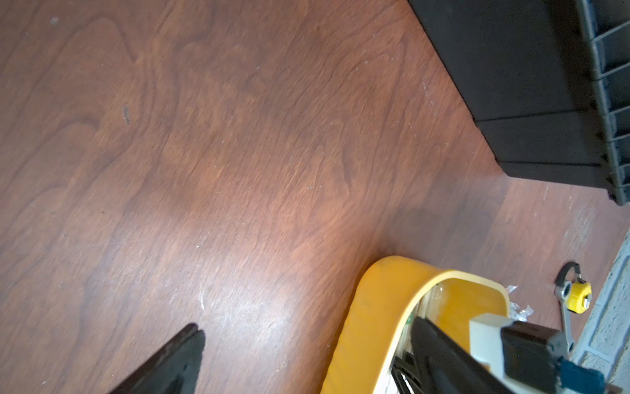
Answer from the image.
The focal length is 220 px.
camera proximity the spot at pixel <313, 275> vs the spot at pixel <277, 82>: The spot at pixel <277, 82>.
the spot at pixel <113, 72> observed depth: 11.8 centimetres.
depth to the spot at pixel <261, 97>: 15.0 centimetres.
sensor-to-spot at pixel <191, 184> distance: 14.2 centimetres.
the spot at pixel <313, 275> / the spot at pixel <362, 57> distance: 17.3 centimetres.
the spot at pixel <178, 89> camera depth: 13.0 centimetres.
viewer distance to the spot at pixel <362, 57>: 17.6 centimetres.
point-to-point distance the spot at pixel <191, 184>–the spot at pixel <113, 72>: 6.6 centimetres.
